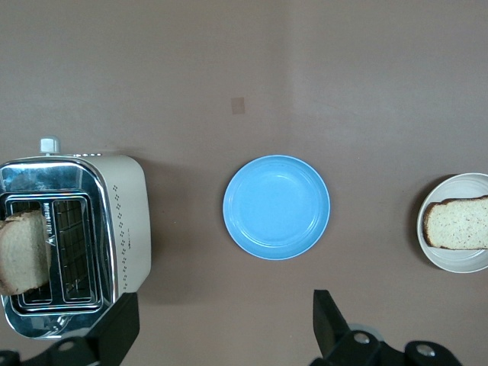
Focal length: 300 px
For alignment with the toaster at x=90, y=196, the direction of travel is left.
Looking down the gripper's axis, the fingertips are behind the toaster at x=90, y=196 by 8.4 inches.
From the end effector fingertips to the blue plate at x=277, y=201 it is 15.8 inches.
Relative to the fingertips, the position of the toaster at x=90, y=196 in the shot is higher.
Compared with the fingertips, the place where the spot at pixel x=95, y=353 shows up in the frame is lower.
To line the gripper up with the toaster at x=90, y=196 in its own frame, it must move 1.2 inches up.
